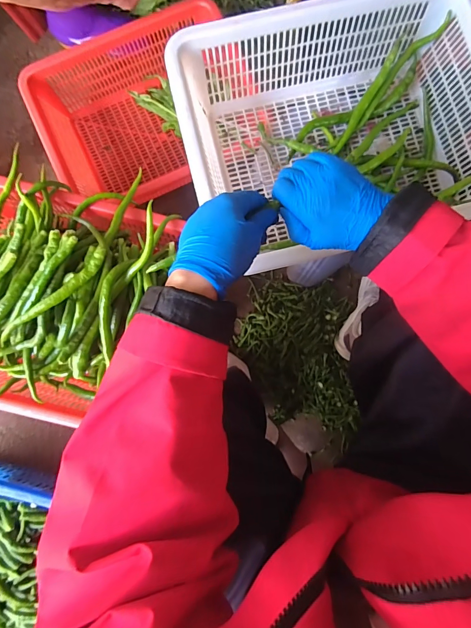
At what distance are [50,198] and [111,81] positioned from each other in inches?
18.02

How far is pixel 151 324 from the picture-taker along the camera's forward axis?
25.0 cm

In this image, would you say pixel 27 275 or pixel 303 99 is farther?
pixel 303 99

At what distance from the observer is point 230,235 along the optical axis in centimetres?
26.6

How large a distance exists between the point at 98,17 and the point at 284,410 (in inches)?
39.54

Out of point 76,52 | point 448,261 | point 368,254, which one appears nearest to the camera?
point 448,261

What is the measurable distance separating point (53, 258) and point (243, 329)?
0.426m

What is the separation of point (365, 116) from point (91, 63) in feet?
2.099

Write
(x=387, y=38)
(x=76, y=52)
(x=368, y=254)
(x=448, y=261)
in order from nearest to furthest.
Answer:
(x=448, y=261) → (x=368, y=254) → (x=387, y=38) → (x=76, y=52)

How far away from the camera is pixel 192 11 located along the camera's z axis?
0.716 m

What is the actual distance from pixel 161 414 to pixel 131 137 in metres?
0.794

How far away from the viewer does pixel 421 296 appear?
1.007 ft

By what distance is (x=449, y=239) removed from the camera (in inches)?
11.17

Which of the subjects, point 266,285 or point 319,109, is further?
point 266,285

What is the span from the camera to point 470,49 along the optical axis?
463 millimetres

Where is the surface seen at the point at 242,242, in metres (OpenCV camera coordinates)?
(0.006, -0.057, 0.271)

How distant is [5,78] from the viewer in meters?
0.856

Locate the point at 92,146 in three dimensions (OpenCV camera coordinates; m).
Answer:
(-0.343, -0.408, 0.831)

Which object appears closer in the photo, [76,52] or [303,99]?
[303,99]

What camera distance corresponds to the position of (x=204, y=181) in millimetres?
445

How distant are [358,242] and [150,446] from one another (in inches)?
9.59

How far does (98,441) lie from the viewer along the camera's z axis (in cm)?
25.3

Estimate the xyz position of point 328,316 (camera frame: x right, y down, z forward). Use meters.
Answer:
(0.212, 0.003, 0.764)
